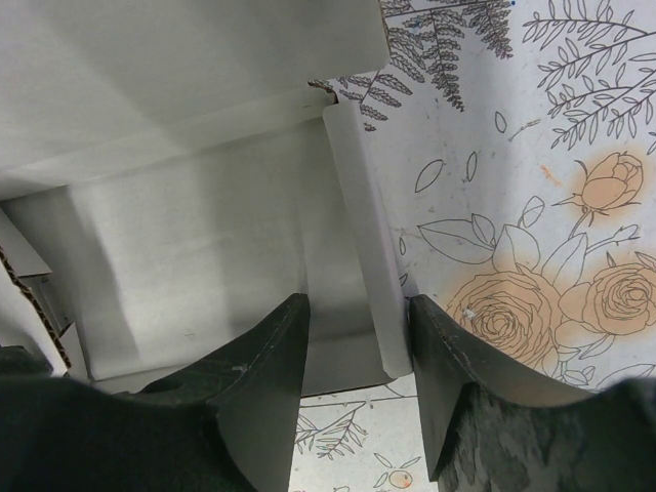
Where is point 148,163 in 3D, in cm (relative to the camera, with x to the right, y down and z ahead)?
(-5.8, -2.7, 14.8)

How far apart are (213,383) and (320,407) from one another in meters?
0.10

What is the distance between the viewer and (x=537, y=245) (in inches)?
5.46

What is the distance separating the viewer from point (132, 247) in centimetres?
15.8

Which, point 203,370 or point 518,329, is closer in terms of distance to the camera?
point 203,370

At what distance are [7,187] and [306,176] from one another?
0.315 feet

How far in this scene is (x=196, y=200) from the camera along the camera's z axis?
0.489ft

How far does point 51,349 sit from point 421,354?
107 mm

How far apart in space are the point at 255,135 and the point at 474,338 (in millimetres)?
88

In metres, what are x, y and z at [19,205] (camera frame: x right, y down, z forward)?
(-0.106, -0.014, 0.160)

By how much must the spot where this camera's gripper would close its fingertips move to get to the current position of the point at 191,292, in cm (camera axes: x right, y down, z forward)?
(-5.8, -0.4, 1.0)

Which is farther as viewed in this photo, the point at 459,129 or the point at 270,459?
the point at 459,129

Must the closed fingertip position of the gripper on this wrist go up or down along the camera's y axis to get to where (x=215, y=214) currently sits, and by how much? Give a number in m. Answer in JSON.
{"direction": "up", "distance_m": 0.030}

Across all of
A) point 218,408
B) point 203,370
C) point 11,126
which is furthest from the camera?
point 11,126

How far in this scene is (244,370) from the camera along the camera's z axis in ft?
0.27

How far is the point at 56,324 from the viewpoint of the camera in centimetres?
16.7

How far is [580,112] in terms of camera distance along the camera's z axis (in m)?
0.12

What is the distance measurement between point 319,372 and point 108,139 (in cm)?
9.8

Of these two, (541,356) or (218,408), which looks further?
(541,356)

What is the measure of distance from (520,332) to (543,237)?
1.36 inches

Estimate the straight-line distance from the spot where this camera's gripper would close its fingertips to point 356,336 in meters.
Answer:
0.01

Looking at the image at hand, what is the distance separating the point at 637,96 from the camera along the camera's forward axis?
12.2 centimetres

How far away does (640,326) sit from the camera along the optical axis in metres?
0.14

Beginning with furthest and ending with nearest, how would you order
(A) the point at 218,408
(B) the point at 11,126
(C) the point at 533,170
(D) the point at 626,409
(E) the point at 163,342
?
(E) the point at 163,342
(C) the point at 533,170
(B) the point at 11,126
(A) the point at 218,408
(D) the point at 626,409

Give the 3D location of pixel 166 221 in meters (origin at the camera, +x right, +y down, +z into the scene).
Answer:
(-0.054, -0.008, 0.153)

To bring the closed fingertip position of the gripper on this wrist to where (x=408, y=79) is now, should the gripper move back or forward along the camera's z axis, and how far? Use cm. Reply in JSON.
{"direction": "back", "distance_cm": 1.8}

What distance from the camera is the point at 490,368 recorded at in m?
0.08
